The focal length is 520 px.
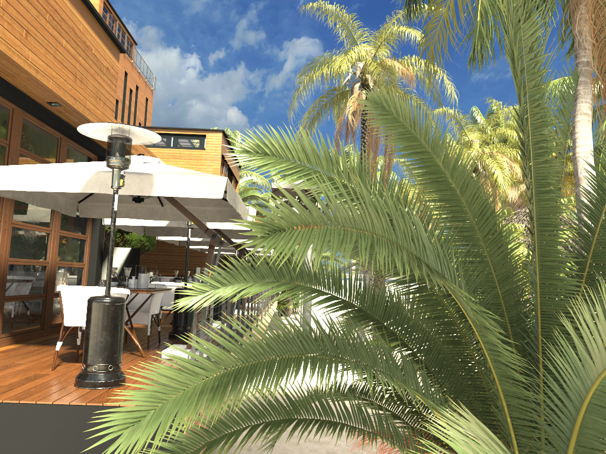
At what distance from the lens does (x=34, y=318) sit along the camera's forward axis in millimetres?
6946

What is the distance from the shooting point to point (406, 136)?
424 centimetres

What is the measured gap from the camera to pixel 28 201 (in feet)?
19.7

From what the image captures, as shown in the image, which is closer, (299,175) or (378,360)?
(378,360)

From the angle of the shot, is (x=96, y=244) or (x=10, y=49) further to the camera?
(x=96, y=244)

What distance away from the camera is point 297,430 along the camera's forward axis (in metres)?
9.58

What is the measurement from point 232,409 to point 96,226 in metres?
6.33

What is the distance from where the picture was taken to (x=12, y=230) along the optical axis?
6302mm

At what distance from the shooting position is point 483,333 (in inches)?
112

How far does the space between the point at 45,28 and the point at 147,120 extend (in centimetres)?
3474

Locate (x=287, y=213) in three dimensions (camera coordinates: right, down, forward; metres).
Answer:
(-0.06, -0.01, 2.04)

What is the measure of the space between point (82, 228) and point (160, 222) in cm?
128

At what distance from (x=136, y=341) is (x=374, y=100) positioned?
3.67 meters

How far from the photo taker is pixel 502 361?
111 inches

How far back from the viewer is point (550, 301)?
3058 mm

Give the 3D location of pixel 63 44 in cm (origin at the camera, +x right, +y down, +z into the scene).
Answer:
(-325, -235, 711)

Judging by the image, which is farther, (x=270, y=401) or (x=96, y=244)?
(x=96, y=244)

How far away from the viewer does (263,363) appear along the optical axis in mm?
2636

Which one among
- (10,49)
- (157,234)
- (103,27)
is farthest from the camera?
(157,234)

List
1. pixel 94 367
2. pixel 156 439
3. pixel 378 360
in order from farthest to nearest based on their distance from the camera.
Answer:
pixel 94 367, pixel 378 360, pixel 156 439

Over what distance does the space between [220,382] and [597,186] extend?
101 inches

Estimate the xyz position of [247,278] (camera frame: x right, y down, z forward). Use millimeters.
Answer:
(-422, 467, 3962)

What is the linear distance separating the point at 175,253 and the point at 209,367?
20.0 m
